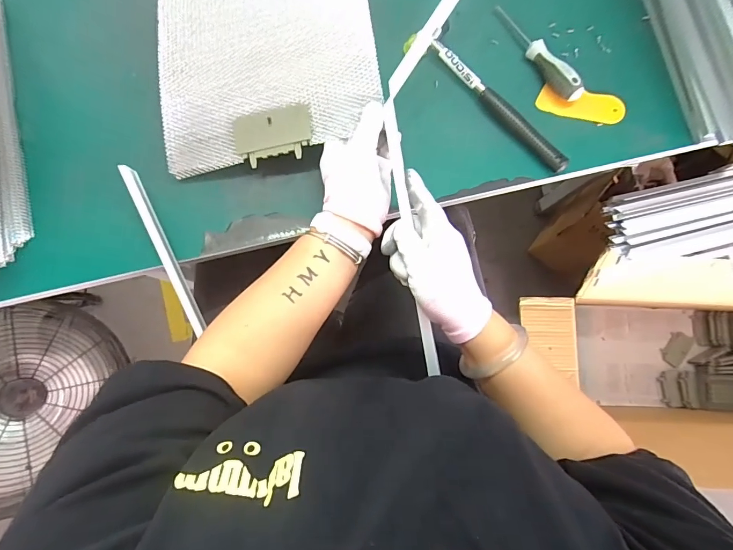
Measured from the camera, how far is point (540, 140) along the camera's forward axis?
0.475m

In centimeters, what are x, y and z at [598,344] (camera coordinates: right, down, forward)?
(59.3, 17.8, 101.8)

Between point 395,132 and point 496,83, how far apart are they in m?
0.190

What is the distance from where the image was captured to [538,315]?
81.2 cm

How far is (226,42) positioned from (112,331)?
888 millimetres

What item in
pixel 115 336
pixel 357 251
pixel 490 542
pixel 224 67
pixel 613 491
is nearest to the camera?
pixel 490 542

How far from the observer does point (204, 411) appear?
30.6 centimetres

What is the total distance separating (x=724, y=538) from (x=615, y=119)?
445mm

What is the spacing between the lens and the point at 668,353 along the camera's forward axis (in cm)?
102.3

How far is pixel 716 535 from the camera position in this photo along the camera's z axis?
231 mm

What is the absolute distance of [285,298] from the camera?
1.215 feet

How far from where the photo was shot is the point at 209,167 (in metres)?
0.439

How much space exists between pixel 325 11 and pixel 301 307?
1.123 feet

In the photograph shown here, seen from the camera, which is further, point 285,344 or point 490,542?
point 285,344

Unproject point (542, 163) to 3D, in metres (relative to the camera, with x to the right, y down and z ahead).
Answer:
(0.209, -0.132, 0.471)

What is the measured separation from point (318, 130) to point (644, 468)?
1.400 ft

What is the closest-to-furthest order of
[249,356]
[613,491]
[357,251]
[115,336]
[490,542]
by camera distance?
[490,542] → [613,491] → [249,356] → [357,251] → [115,336]

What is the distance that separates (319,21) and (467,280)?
13.25 inches

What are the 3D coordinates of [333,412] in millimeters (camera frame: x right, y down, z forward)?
(-25, 104, 298)

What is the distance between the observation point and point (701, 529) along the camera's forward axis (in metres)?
0.237

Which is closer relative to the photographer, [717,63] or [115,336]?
[717,63]

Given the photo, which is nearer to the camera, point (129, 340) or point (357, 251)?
point (357, 251)

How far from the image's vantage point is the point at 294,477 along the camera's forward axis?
0.776 feet
